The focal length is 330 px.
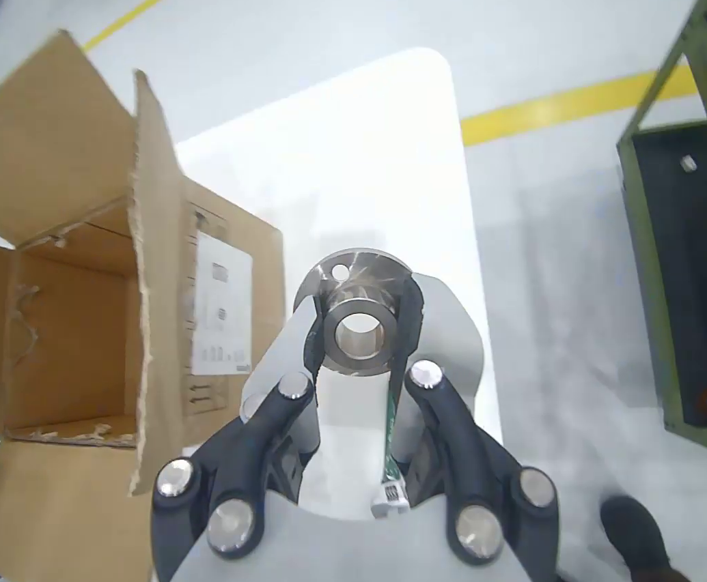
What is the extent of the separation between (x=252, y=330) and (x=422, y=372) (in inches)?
11.65

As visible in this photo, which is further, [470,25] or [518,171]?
[470,25]

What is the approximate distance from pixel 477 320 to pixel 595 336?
66.9 centimetres

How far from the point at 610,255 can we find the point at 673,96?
1.585ft

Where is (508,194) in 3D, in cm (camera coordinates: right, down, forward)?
(44.0, -27.6, 92.6)

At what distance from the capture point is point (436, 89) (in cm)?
38.8

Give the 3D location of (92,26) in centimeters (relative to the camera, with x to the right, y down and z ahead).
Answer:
(-167.9, -170.2, 202.2)

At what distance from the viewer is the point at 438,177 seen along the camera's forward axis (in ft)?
1.22

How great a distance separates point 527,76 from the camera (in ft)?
3.17

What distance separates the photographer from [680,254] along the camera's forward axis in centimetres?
64.1

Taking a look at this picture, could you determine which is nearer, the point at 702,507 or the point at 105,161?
the point at 105,161

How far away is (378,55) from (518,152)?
0.64m

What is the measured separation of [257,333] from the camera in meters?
0.36

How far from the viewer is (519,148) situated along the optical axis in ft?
3.08

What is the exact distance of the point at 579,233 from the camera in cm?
84.1

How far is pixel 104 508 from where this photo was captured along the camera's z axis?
26.7 cm

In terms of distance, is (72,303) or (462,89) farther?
(462,89)

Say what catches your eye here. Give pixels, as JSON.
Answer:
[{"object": "metal flange", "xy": [358, 328]}]
